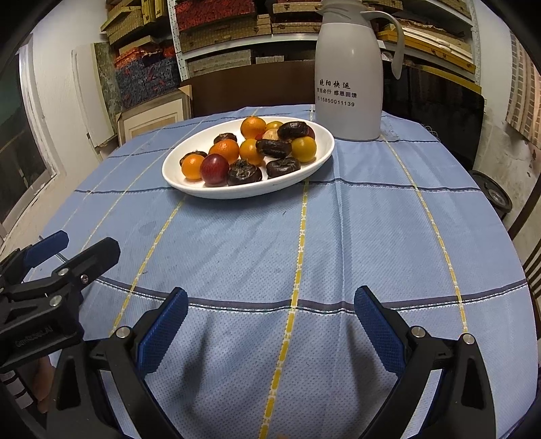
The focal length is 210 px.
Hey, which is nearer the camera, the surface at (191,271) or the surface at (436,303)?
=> Should be the surface at (436,303).
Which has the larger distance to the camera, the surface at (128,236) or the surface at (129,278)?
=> Farther: the surface at (128,236)
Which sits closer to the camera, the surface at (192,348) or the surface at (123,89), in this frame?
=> It's the surface at (192,348).
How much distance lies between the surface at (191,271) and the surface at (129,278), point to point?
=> Approximately 7.6 cm.
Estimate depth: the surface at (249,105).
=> That's 101.8 cm.
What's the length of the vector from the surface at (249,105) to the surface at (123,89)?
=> I get 103.8 cm.
